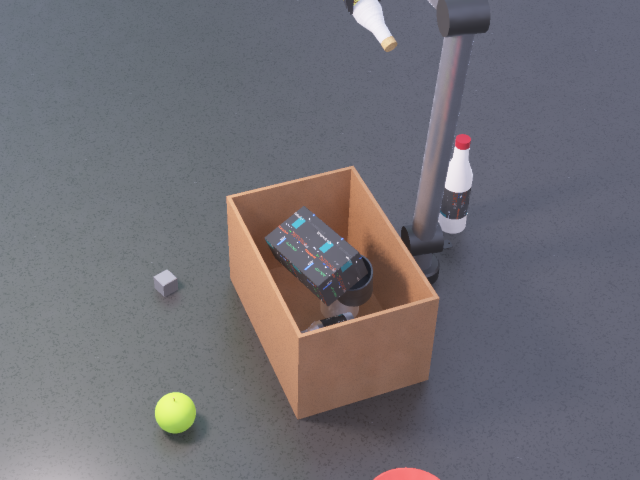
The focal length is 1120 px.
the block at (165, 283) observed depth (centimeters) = 220
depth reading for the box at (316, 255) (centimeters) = 200
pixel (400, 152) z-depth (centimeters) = 257
